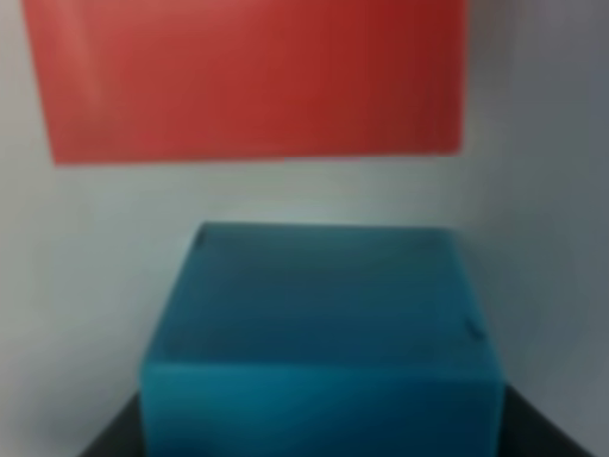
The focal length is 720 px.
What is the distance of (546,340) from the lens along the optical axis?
118 mm

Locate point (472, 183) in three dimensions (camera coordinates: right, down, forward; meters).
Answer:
(0.025, -0.007, 0.108)

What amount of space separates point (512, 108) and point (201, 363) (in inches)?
2.20

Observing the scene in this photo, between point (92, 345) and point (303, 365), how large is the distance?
1.96 inches

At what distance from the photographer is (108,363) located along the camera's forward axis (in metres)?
0.121

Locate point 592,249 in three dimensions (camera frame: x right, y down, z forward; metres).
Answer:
(0.044, 0.003, 0.112)

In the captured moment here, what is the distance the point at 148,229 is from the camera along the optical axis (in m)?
0.111

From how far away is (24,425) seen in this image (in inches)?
3.73

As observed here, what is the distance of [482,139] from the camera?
0.105 meters

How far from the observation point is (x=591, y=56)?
100mm

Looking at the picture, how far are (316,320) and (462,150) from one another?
0.035m

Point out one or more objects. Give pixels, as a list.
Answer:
- red cube (243, 42)
- cyan cube (320, 345)

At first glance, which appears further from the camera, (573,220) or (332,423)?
(573,220)

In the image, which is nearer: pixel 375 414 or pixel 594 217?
pixel 375 414

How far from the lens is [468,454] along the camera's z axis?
90 mm

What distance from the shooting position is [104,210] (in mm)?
110

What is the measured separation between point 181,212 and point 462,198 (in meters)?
0.042
